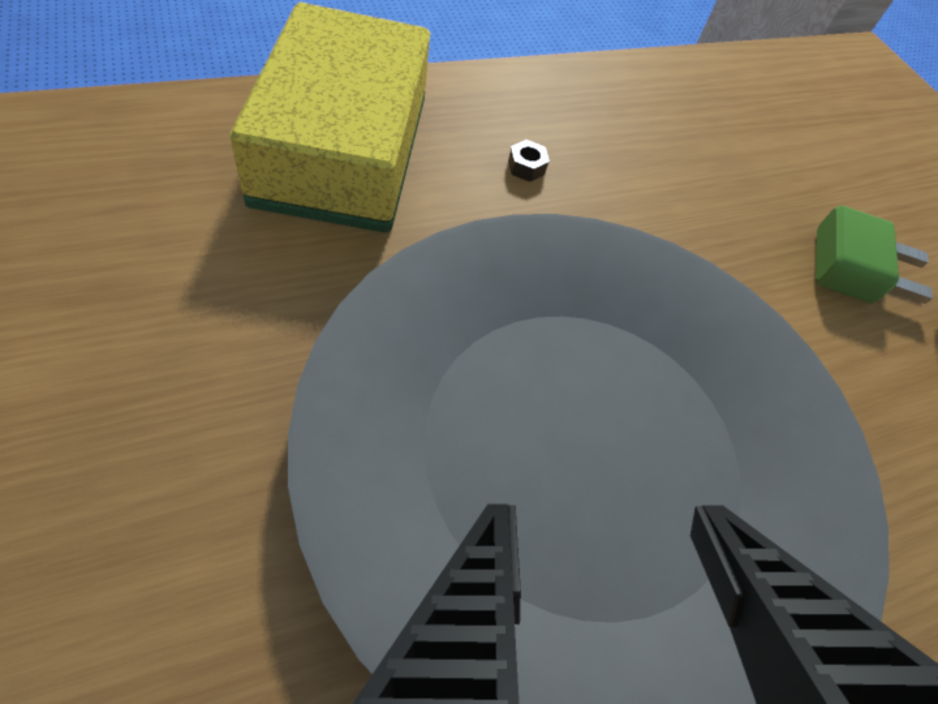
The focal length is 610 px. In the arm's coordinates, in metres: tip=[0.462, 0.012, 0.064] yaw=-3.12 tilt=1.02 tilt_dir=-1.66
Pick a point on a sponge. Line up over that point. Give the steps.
Sponge: at (334, 117)
Where the gripper would land, going straight down: (554, 564)
Gap right in the image ~ -0.085 m
Gap up in the image ~ 0.152 m
Image right, in the arm's axes = (cos(yaw), sin(yaw)) = (cos(-3.12), sin(-3.12)) = (-1.000, -0.022)
Image up, in the arm's axes = (-sin(yaw), cos(yaw)) = (0.022, -1.000)
Move = gap right * image right + gap up * image up = -0.085 * (-1.000, -0.022) + 0.152 * (0.022, -1.000) = (0.088, -0.150) m
Target = tip + move = (0.462, 0.012) + (0.088, -0.150) = (0.550, -0.138) m
Length of the move = sqrt(0.088**2 + (-0.150)**2) = 0.174 m
Lined up before moving (within 0.02 m)? 0.174 >= 0.02, so no
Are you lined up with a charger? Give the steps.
Charger: at (865, 257)
Where the gripper would land, going straight down: (554, 564)
Gap right in the image ~ 0.138 m
Gap up in the image ~ 0.128 m
Image right, in the arm's axes = (cos(yaw), sin(yaw)) = (cos(-3.12), sin(-3.12)) = (-1.000, -0.022)
Image up, in the arm's axes = (-sin(yaw), cos(yaw)) = (0.022, -1.000)
Move = gap right * image right + gap up * image up = 0.138 * (-1.000, -0.022) + 0.128 * (0.022, -1.000) = (-0.135, -0.131) m
Target = tip + move = (0.462, 0.012) + (-0.135, -0.131) = (0.327, -0.119) m
Length of the move = sqrt((-0.135)**2 + (-0.131)**2) = 0.188 m
Lined up (within 0.02 m)? 0.188 >= 0.02, so no
